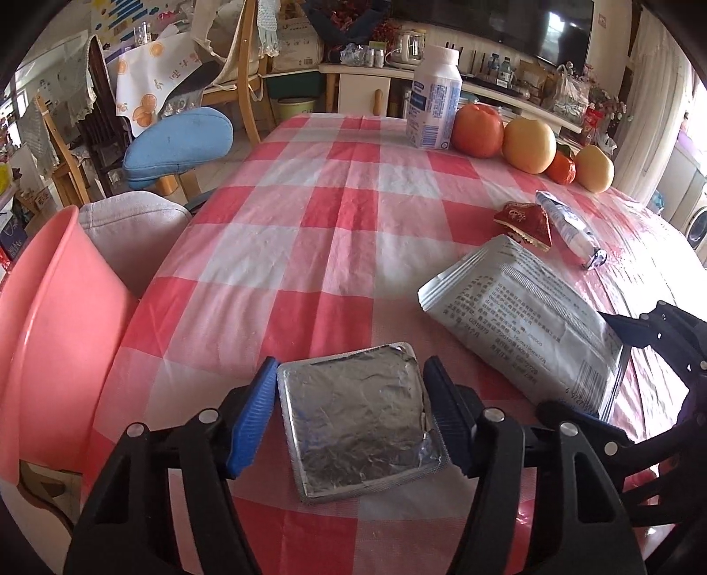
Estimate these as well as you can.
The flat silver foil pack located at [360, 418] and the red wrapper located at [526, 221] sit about 0.18 m from each other.
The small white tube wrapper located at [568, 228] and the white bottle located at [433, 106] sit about 0.19 m from each other.
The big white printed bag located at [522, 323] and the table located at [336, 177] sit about 0.20 m from each other.
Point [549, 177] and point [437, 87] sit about 0.21 m from each other.
